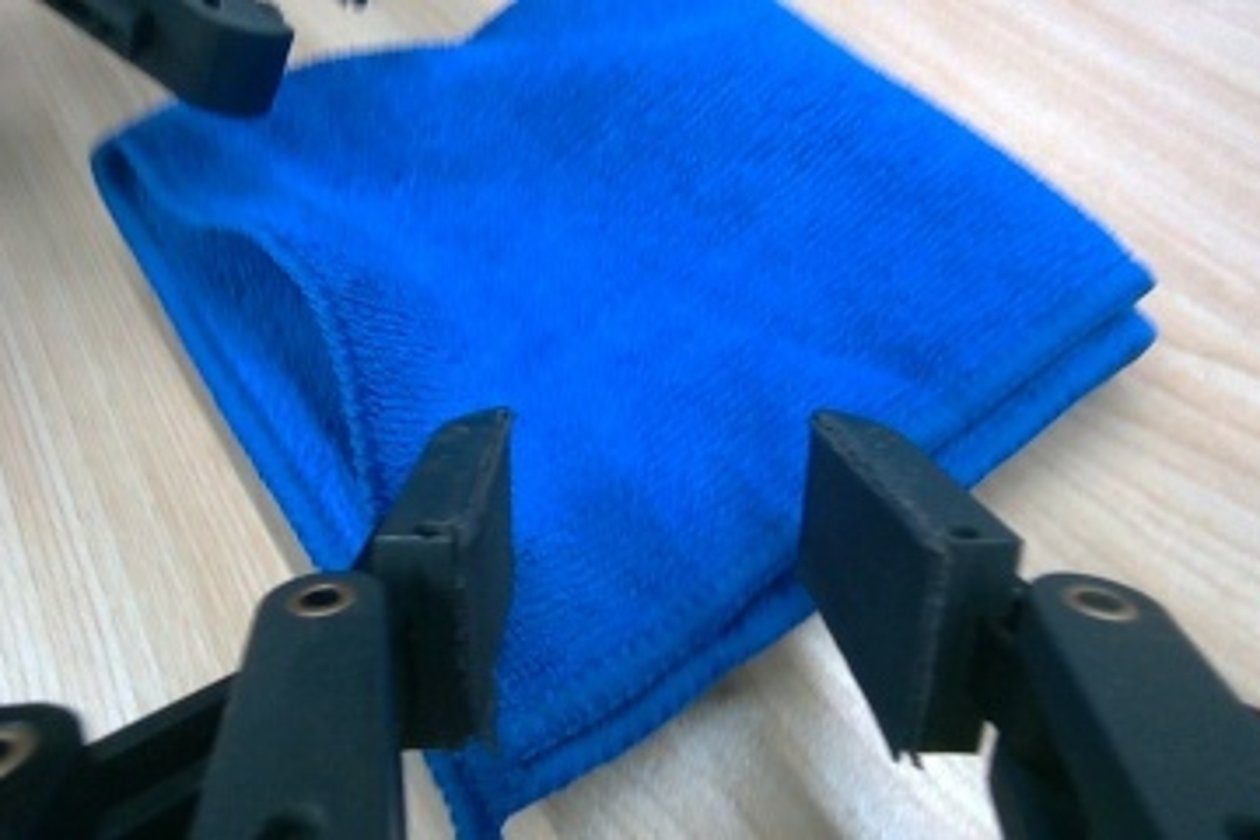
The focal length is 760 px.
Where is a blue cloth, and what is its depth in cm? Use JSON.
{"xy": [614, 218], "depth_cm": 14.6}
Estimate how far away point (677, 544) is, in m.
0.101
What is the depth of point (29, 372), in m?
0.158
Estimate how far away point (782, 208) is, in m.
0.137
